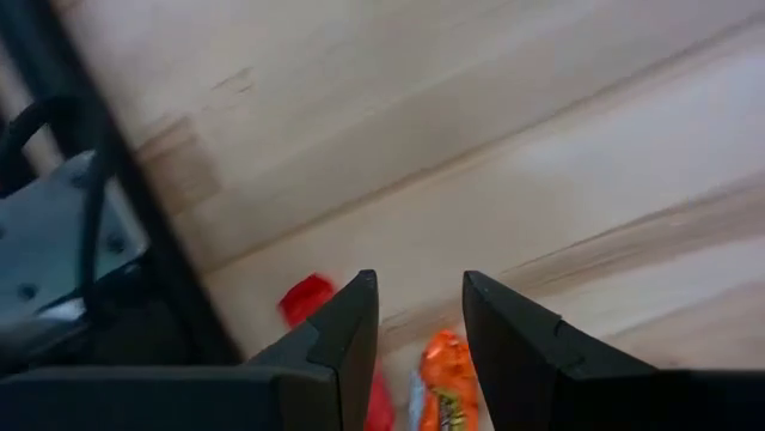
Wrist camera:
Input: Specify the displacement of the fingertips to the red candy wrapper @ <312, 292>, resolved along the gripper's left-right, up-down and forward-back axes. [centimeters] No need to be exact. Leave out the unit. Positive means right and down and forward.
Output: [-5, +4, +7]
